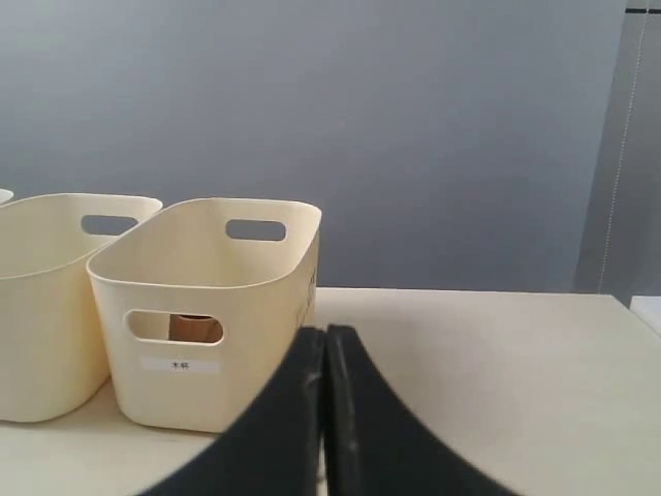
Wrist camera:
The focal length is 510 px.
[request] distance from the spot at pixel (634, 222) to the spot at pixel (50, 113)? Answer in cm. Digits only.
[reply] 98.3
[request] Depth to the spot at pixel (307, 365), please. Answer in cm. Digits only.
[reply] 9.6
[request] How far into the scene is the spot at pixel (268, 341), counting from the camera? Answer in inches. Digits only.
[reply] 16.0
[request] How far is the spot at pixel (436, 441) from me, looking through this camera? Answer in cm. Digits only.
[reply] 7.3
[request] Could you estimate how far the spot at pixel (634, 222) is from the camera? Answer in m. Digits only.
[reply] 0.861
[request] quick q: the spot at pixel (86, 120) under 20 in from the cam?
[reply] Nope.
